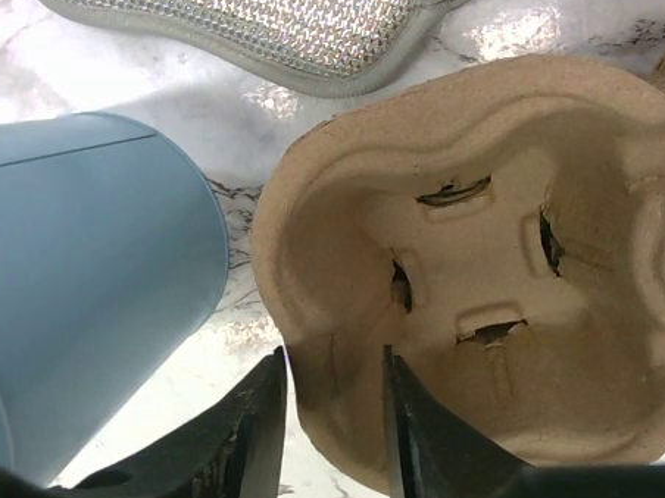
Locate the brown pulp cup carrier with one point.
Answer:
[515, 254]

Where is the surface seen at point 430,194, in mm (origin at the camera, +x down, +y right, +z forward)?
(-15, 28, 166)

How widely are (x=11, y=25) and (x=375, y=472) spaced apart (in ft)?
0.70

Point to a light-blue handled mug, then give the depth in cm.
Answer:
(30, 271), 13.2 cm

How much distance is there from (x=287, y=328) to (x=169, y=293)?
0.07 metres

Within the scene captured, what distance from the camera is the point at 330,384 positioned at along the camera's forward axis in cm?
14.8

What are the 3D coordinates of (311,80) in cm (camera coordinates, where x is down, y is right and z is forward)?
(-5.9, -0.7, 20.6)

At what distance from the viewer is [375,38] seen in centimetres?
19.6

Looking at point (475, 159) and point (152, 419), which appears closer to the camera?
point (475, 159)

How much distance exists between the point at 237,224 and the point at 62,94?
8.5 centimetres

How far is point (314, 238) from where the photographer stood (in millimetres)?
145

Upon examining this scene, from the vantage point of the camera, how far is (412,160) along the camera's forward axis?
128mm

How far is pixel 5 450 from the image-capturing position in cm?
11.4

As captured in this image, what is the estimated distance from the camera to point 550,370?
158mm

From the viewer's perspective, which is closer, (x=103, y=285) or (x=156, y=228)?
(x=103, y=285)

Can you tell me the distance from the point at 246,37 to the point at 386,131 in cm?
9.9

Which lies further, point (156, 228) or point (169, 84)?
point (169, 84)

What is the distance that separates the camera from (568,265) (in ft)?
0.54

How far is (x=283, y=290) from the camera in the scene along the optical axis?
14.0 cm
